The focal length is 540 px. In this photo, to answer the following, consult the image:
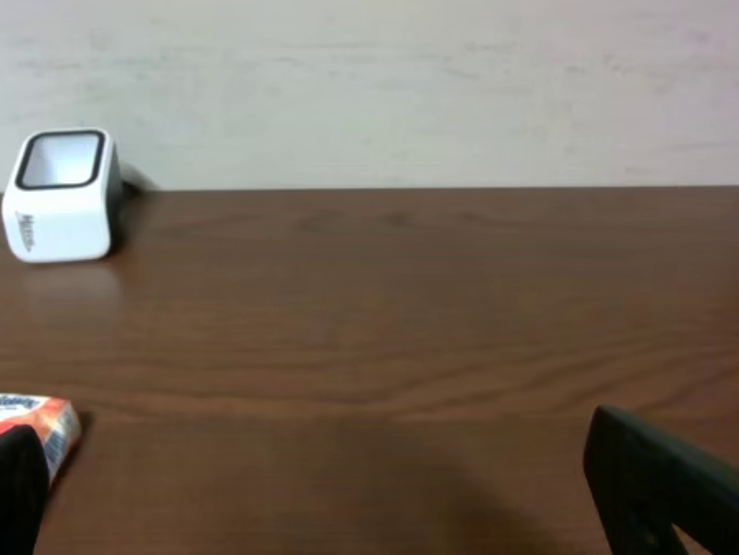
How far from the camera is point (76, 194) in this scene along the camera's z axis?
1.407ft

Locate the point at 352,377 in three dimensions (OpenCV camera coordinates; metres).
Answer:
(-0.012, 0.066, 0.354)

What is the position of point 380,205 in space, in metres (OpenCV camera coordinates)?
(0.010, -0.077, 0.584)

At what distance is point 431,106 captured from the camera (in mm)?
585

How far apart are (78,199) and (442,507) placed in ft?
1.22

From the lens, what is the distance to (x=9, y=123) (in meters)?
0.54

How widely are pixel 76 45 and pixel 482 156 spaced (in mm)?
449

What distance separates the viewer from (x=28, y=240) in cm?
43.1

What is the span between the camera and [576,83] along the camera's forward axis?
591 millimetres

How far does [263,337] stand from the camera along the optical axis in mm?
382

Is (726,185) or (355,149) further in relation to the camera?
(726,185)

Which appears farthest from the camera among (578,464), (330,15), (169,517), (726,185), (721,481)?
(726,185)

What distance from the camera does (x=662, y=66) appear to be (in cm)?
59.3

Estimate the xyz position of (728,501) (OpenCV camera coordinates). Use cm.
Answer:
(4.3, 2.7, 7.1)

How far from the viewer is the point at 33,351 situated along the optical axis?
0.35 metres

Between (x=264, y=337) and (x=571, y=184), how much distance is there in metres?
0.44

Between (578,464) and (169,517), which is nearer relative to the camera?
(169,517)

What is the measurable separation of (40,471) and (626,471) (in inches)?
3.87

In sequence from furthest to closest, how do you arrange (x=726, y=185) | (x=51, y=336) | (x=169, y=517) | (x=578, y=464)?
1. (x=726, y=185)
2. (x=51, y=336)
3. (x=578, y=464)
4. (x=169, y=517)

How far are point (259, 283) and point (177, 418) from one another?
156 mm

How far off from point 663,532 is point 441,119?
55.0cm

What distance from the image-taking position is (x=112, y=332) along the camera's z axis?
0.38 metres

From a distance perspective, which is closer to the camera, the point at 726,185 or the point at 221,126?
the point at 221,126
